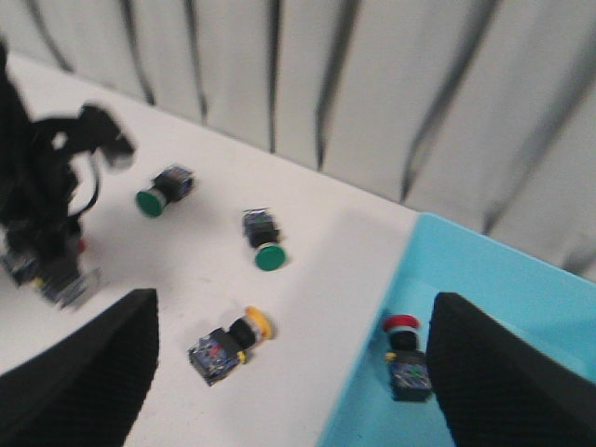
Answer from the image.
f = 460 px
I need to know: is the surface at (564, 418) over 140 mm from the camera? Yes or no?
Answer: No
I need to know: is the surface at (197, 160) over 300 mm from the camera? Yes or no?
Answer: Yes
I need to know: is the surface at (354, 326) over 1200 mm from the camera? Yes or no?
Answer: No
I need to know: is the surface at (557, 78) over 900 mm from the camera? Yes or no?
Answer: No
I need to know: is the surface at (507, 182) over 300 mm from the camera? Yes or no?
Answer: Yes
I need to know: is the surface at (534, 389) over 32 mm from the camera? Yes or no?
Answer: Yes
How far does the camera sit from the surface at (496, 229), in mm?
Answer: 611
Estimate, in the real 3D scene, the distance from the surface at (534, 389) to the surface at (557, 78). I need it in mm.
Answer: 476
